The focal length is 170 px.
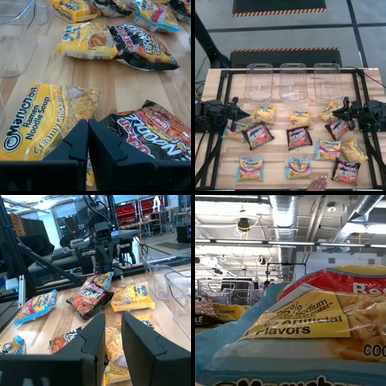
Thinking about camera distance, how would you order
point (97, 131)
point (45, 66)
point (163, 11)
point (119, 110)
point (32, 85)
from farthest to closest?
1. point (163, 11)
2. point (45, 66)
3. point (119, 110)
4. point (32, 85)
5. point (97, 131)

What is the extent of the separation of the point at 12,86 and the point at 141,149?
227mm

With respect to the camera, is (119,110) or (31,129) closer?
(31,129)

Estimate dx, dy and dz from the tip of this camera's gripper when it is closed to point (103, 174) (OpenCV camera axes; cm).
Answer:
(0.9, 1.3, -3.8)

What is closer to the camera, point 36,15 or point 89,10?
point 36,15

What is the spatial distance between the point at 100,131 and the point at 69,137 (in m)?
0.017

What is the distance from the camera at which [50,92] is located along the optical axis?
0.779 ft

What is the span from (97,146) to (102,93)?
0.721 feet

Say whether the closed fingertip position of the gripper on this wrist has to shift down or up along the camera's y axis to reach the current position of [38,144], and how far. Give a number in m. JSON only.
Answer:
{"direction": "down", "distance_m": 0.033}

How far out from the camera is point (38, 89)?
23.7cm

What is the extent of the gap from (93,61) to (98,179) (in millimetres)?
300

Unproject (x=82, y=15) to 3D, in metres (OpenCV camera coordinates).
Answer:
(-0.036, -0.217, 0.468)

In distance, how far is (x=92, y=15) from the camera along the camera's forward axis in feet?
1.603

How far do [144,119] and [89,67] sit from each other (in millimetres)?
166

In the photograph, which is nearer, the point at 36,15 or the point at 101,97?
the point at 101,97

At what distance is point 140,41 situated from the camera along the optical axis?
0.341 m

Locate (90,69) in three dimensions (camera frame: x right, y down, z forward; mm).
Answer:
(-10, -52, 340)

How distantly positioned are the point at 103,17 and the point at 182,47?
0.765 ft

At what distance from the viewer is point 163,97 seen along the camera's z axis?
0.307 metres

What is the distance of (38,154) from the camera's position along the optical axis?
173mm

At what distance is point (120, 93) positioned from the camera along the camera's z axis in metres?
0.302

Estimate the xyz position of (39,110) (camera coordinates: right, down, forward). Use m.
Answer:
(-0.073, 0.020, 0.215)

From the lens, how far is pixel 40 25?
456mm

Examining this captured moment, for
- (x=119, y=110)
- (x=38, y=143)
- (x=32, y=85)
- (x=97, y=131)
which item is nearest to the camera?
(x=97, y=131)

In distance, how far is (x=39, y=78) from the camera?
305 millimetres

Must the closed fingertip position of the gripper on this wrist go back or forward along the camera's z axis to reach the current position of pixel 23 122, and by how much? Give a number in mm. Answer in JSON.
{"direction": "forward", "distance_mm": 88}

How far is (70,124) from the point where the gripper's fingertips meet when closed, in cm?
9.5
